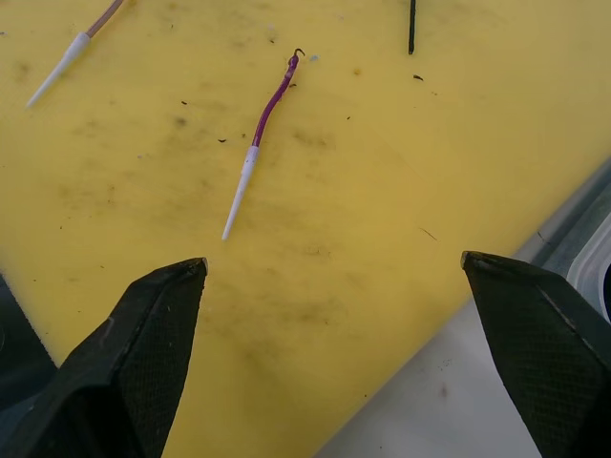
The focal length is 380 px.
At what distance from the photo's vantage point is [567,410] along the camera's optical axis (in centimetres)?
6.4

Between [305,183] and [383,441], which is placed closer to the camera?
[383,441]

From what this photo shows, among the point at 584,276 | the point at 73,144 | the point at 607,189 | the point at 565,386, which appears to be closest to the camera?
the point at 565,386

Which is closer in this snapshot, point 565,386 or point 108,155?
point 565,386

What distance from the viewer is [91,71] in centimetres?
17.2

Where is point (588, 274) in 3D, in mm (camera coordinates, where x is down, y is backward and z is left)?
(17, -129, -100)

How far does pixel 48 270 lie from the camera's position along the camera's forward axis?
138 millimetres

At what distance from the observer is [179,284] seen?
0.082 metres

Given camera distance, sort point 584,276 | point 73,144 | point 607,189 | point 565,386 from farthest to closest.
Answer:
point 607,189 → point 73,144 → point 584,276 → point 565,386

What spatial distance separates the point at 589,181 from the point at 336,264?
146 mm

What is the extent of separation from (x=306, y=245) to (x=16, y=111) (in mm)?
139

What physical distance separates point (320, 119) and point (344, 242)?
0.062 meters

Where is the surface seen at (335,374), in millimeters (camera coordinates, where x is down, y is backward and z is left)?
(55, -138, -11)

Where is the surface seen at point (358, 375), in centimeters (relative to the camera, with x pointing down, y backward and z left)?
(5.6, -13.9, -2.0)

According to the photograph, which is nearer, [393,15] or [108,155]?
[108,155]

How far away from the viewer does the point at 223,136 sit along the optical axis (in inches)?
6.63

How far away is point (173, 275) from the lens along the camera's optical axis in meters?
0.082

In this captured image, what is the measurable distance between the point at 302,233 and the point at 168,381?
90 mm

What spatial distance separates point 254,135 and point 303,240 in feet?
0.181

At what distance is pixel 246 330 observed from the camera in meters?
0.139

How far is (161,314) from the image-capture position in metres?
0.071

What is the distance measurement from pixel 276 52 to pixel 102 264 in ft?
0.428

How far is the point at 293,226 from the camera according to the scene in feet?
0.515
